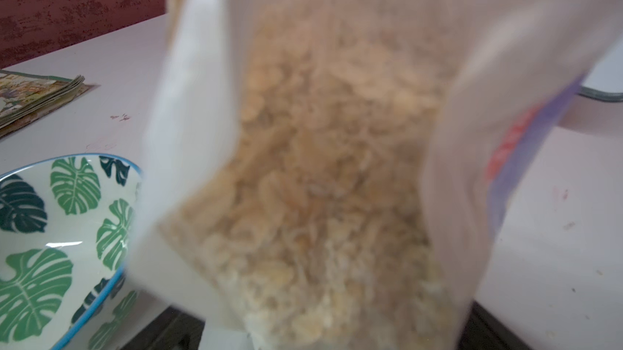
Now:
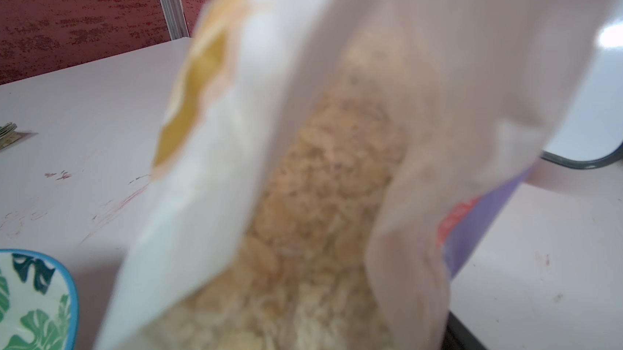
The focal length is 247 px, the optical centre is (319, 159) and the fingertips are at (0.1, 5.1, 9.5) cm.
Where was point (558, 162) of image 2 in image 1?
[592, 96]
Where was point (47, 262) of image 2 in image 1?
[123, 162]
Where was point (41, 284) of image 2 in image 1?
[121, 178]
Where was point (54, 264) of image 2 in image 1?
[128, 163]
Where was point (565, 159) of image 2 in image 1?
[600, 93]
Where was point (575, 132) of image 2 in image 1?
[616, 64]
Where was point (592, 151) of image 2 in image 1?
out of view
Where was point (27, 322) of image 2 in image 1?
[113, 209]
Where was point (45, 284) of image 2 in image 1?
[124, 178]
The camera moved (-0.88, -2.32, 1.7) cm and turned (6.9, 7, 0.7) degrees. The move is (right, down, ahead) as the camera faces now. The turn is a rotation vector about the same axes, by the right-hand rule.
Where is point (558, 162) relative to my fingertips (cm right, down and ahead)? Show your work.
Match in image 1: (592, 96)
Lens distortion: small, but non-square pixels can throw off triangulation
Depth by eye: about 18.3 cm
Right of the camera = (x - centre x) * depth / focal length = (558 - 319) * 18.3 / 247 = 17.7 cm
Down from the camera = (y - centre y) * depth / focal length = (162 - 159) * 18.3 / 247 = 0.2 cm
From the fingertips = (right, down, depth) - fingertips = (17.7, 0.2, 18.3) - (0.1, 5.1, 9.5) = (17.6, -4.9, 8.8) cm
Between the fingers? no
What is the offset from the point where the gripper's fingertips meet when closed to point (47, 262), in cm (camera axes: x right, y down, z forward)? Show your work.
Match in image 1: (123, 162)
Lens distortion: small, but non-square pixels can throw off triangulation
Depth by eye: about 10.7 cm
Right of the camera: about -11.8 cm
Down from the camera: about 4.2 cm
From the fingertips = (right, down, depth) - fingertips = (-11.8, 4.2, 10.7) - (0.1, 5.1, 9.5) = (-11.9, -0.9, 1.2) cm
Between the fingers? no
